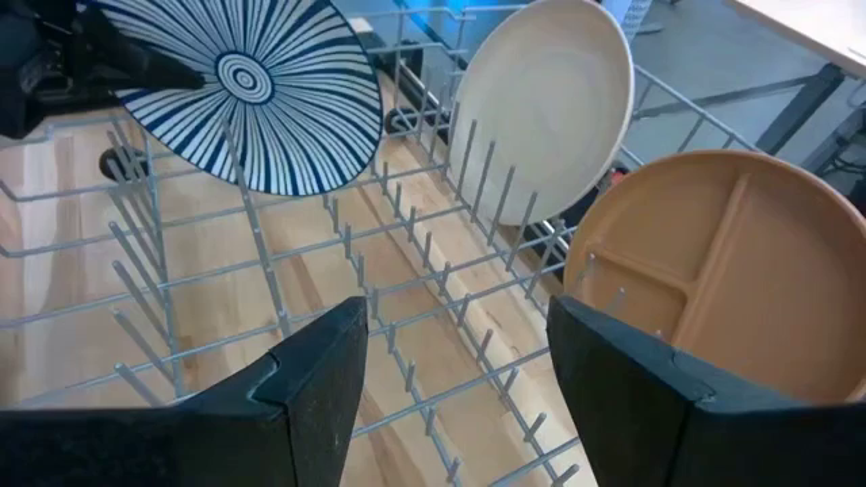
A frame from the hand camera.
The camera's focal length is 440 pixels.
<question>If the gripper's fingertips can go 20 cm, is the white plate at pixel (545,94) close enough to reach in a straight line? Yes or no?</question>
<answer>no</answer>
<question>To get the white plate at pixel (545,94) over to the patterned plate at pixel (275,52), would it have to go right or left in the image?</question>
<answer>left</answer>
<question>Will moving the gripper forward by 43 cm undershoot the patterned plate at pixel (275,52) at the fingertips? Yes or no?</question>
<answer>no</answer>
